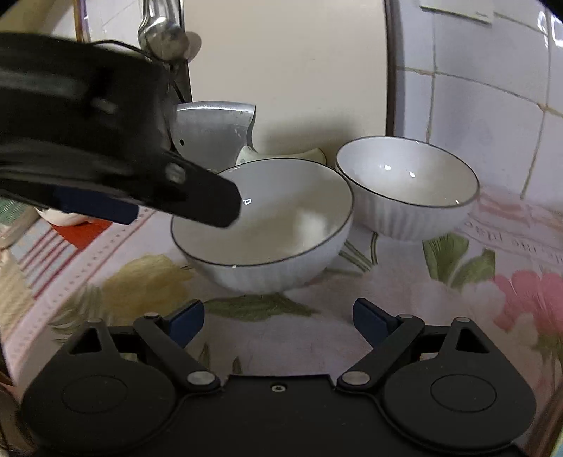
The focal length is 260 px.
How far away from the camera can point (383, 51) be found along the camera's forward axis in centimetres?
18.9

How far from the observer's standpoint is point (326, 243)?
0.13 metres

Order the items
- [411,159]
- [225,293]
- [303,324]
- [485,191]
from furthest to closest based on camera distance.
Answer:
[485,191] > [411,159] > [225,293] > [303,324]

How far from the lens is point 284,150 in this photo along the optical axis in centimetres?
30.5

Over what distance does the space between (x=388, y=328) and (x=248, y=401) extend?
6.5 cm

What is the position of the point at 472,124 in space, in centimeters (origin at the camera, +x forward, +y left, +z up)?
(22.1, -22.9, 14.1)

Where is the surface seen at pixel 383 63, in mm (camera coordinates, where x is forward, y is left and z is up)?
(197, -104, 177)

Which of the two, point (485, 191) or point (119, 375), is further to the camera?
point (485, 191)

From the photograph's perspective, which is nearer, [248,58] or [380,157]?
[380,157]

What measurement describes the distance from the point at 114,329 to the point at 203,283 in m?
0.12

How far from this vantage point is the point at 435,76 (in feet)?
0.69

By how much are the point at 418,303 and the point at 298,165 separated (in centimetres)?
13.6

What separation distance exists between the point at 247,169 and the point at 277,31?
7.02 inches

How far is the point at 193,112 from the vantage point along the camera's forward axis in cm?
32.6

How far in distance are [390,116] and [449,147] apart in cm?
10.0

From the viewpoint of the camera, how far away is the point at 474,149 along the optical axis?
237 millimetres

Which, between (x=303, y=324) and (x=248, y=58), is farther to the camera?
(x=248, y=58)

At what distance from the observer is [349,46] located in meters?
0.20

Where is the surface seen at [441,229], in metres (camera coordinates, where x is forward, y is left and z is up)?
(0.162, -0.118, 0.010)

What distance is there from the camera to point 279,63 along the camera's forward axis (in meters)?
0.24

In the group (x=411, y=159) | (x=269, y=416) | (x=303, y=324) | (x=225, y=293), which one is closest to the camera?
(x=269, y=416)

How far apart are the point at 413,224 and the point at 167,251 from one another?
8.20 inches

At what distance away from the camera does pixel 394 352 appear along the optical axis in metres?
0.07
